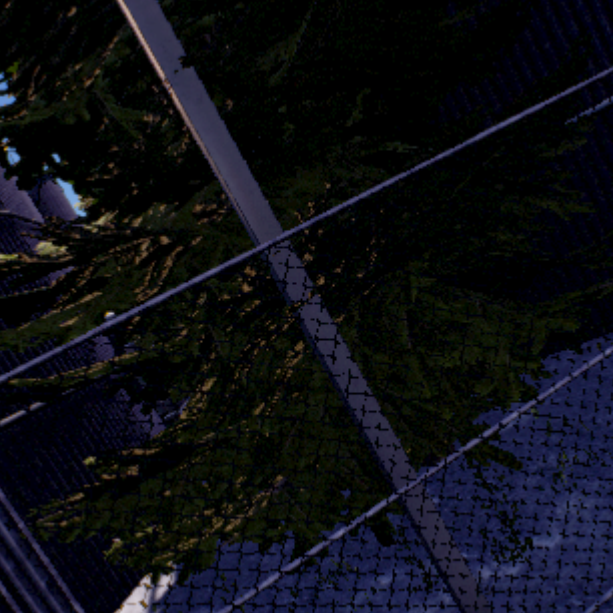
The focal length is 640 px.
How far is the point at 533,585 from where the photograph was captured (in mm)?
4501

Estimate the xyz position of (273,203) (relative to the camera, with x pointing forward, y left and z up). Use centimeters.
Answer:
(599, 24, 92)

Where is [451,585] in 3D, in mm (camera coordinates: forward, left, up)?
(4265, -1031, -1954)

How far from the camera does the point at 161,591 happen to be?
889 cm

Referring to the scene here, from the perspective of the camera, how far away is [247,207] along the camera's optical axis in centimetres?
416

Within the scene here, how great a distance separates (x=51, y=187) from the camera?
32.2m

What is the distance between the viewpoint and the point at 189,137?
178 inches

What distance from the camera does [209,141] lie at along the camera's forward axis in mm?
4141

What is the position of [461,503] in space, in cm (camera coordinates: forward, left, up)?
(640, -165, -206)

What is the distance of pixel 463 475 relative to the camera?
7.02 metres

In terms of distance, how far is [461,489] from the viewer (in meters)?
6.71

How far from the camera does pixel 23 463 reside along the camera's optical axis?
9120 mm
